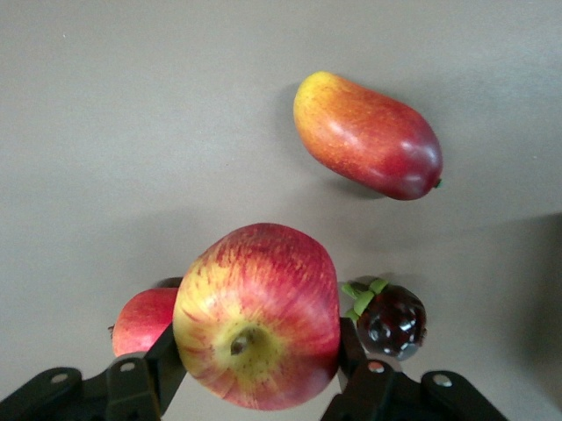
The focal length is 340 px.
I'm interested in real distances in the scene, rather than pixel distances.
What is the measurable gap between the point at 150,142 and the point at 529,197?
1.066 ft

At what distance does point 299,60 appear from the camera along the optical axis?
270 mm

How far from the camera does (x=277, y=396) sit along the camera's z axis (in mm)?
126

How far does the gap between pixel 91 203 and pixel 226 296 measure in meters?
0.255

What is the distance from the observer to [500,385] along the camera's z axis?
12.89 inches

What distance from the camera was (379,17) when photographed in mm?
257

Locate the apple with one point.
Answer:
[256,316]

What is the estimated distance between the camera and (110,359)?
1.178 ft

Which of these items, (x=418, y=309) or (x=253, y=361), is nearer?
(x=253, y=361)

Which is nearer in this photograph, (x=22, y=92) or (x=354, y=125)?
(x=354, y=125)

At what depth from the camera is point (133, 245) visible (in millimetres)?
322

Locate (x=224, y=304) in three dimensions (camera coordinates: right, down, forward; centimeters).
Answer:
(-2.1, 3.2, 12.0)

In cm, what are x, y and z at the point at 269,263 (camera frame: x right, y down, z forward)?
(-0.5, 1.8, 12.4)

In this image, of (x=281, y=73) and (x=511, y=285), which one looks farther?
(x=511, y=285)

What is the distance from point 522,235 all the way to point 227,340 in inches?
11.09

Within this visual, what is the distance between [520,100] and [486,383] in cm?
26.3

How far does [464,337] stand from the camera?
1.042ft

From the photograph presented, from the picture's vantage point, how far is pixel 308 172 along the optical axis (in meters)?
0.291
